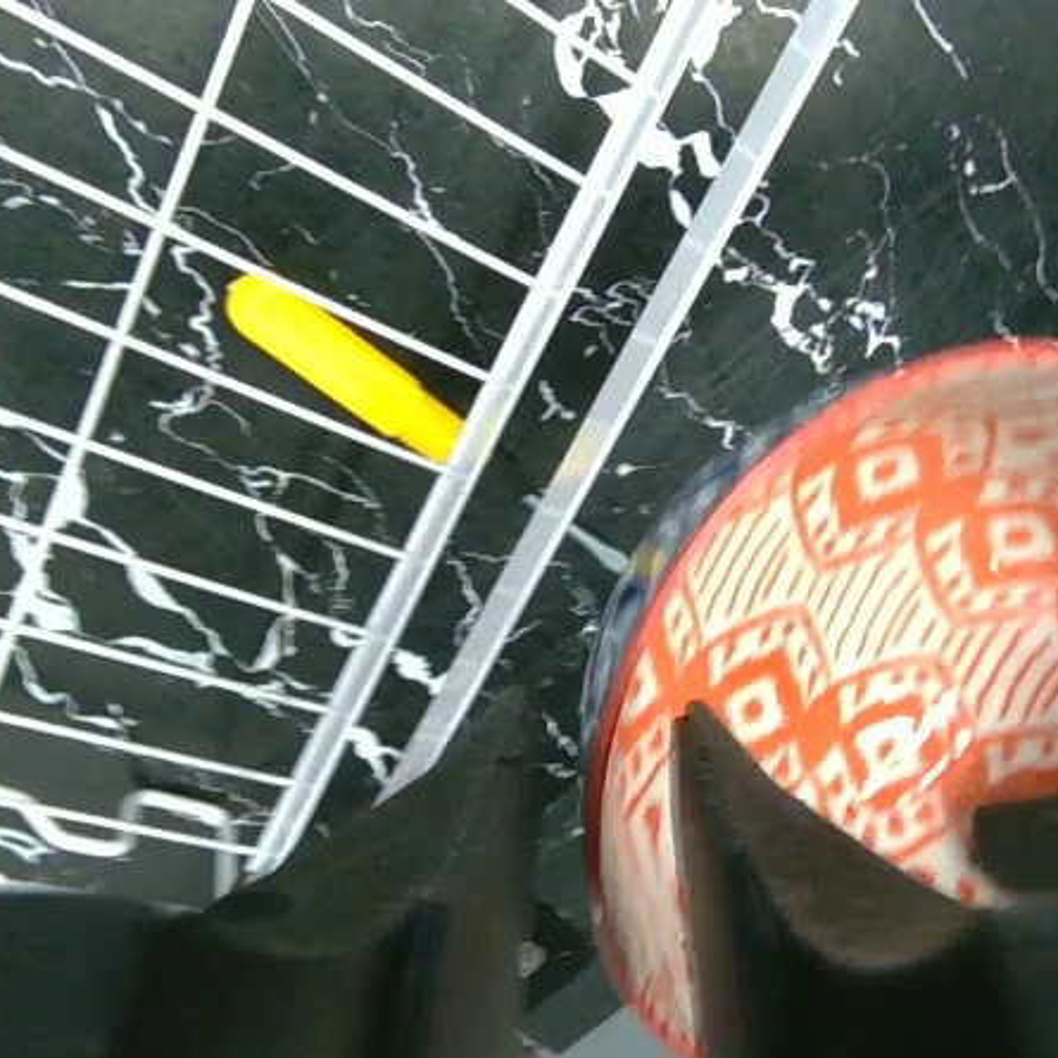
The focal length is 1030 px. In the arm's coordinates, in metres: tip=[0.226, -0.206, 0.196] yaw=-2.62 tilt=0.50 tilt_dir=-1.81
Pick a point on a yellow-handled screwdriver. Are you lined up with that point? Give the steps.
Yellow-handled screwdriver: pixel (298, 334)
Where the gripper would land: (399, 361)
Offset right in the picture ≈ -0.026 m
Offset up in the picture ≈ 0.011 m
Picture right, in the arm's axes = (cos(yaw), sin(yaw)) = (cos(-2.62), sin(-2.62)) = (-0.867, -0.498)
Picture up, in the arm's axes = (-sin(yaw), cos(yaw)) = (0.498, -0.867)
Move = offset right · picture right + offset up · picture up = -0.026 · (-0.867, -0.498) + 0.011 · (0.498, -0.867) = (0.028, 0.003) m
Target = tip + move = (0.226, -0.206) + (0.028, 0.003) = (0.254, -0.203) m
Length of the move = √(0.028² + 0.003²) = 0.028 m
Lined up (within 0.02 m)? 0.028 ≥ 0.02, so no
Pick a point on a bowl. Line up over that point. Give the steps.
Bowl: pixel (949, 588)
Where the gripper would land: (399, 361)
Offset right in the picture ≈ 0.072 m
Offset up in the picture ≈ -0.003 m
Picture right, in the arm's axes = (cos(yaw), sin(yaw)) = (cos(-2.62), sin(-2.62)) = (-0.867, -0.498)
Picture up, in the arm's axes = (-sin(yaw), cos(yaw)) = (0.498, -0.867)
Move = offset right · picture right + offset up · picture up = 0.072 · (-0.867, -0.498) + (-0.003) · (0.498, -0.867) = (-0.064, -0.033) m
Target = tip + move = (0.226, -0.206) + (-0.064, -0.033) = (0.162, -0.239) m
Length of the move = √((-0.064)² + (-0.033)²) = 0.072 m
Already lined up (within 0.02 m)? 0.072 ≥ 0.02, so no
